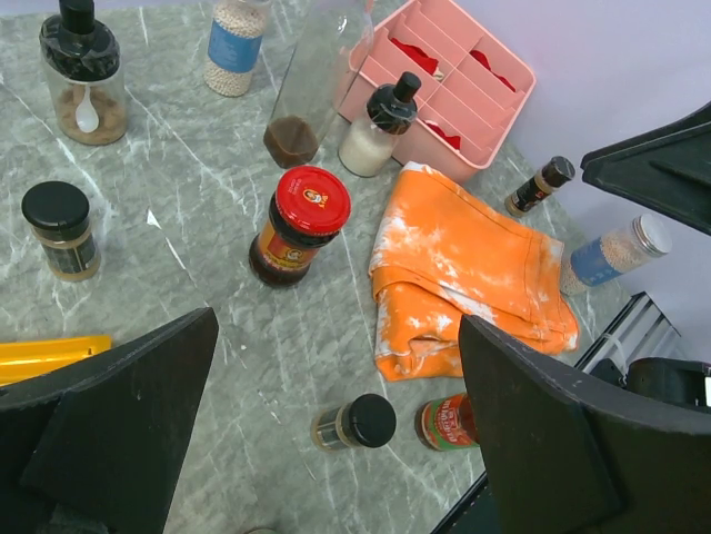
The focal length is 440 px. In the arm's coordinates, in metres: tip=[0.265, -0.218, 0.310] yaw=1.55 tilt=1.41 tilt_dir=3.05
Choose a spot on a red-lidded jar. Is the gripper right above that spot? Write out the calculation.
Red-lidded jar: at (309, 206)
Going straight down, the gripper lands at: (216, 436)
Error right in the picture ≈ 0.029 m
Error up in the picture ≈ 0.166 m
Picture right, in the arm's axes = (cos(yaw), sin(yaw)) = (cos(1.55), sin(1.55)) = (0.021, 1.000)
Picture up, in the arm's axes = (-sin(yaw), cos(yaw)) = (-1.000, 0.021)
Move = error right × picture right + error up × picture up = 0.029 × (0.021, 1.000) + 0.166 × (-1.000, 0.021) = (-0.165, 0.032) m
Goal = tip + move = (0.265, -0.218) + (-0.165, 0.032) = (0.100, -0.186) m
Length of the move = √((-0.165)² + 0.032²) = 0.168 m
Lined up (within 0.02 m)? 0.168 ≥ 0.02, so no
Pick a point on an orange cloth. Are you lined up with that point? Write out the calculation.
Orange cloth: at (450, 258)
Going straight down, the gripper lands at: (216, 436)
Error right in the picture ≈ 0.240 m
Error up in the picture ≈ 0.221 m
Picture right, in the arm's axes = (cos(yaw), sin(yaw)) = (cos(1.55), sin(1.55)) = (0.021, 1.000)
Picture up, in the arm's axes = (-sin(yaw), cos(yaw)) = (-1.000, 0.021)
Move = error right × picture right + error up × picture up = 0.240 × (0.021, 1.000) + 0.221 × (-1.000, 0.021) = (-0.216, 0.245) m
Goal = tip + move = (0.265, -0.218) + (-0.216, 0.245) = (0.049, 0.027) m
Length of the move = √((-0.216)² + 0.245²) = 0.327 m
Lined up (within 0.02 m)? 0.327 ≥ 0.02, so no
